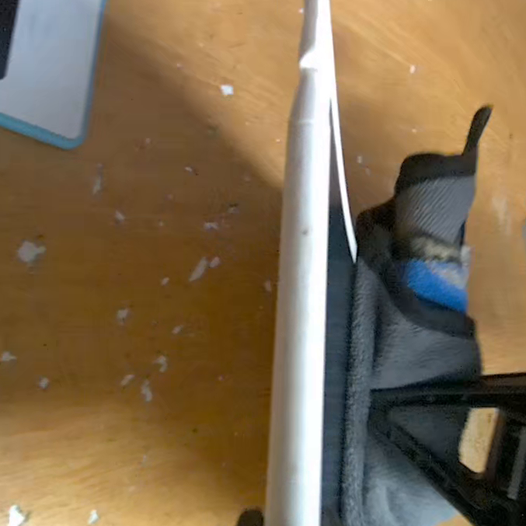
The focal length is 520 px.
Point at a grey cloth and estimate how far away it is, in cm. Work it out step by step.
Pixel: (410, 336)
Edges: (350, 344), (478, 354)
Apparent size = sqrt((478 - 350)^2 + (354 - 344)^2) = 128 px
Physical size: about 5.8 cm
Distance from the camera = focal length * physical size / apparent size = 520 * 5.8 / 128 = 23.6 cm
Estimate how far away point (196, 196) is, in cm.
23.0
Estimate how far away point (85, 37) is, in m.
0.190
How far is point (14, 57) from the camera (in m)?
0.171
